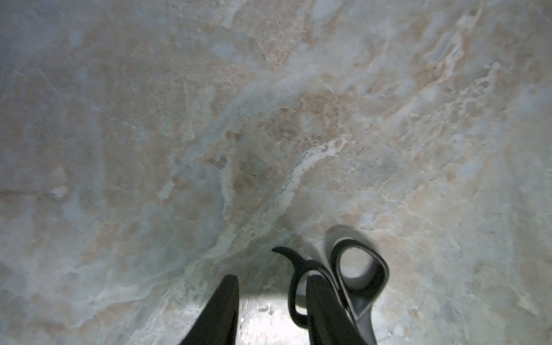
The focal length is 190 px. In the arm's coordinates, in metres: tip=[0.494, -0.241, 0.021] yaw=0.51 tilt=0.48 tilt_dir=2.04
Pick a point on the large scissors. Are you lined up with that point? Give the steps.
Large scissors: at (340, 307)
Going straight down, the gripper lands at: (272, 275)
Offset right in the picture ≈ 0.025 m
Offset up in the picture ≈ 0.004 m
Picture right, in the arm's axes = (cos(yaw), sin(yaw)) = (cos(0.51), sin(0.51)) = (0.873, 0.488)
Picture up, in the arm's axes = (-sin(yaw), cos(yaw)) = (-0.488, 0.873)
Move = offset right × picture right + offset up × picture up = 0.025 × (0.873, 0.488) + 0.004 × (-0.488, 0.873) = (0.020, 0.016) m
Target = tip + move = (0.494, -0.241) + (0.020, 0.016) = (0.514, -0.225) m
Distance to move = √(0.020² + 0.016²) = 0.026 m
Lined up (within 0.02 m)? 0.026 ≥ 0.02, so no
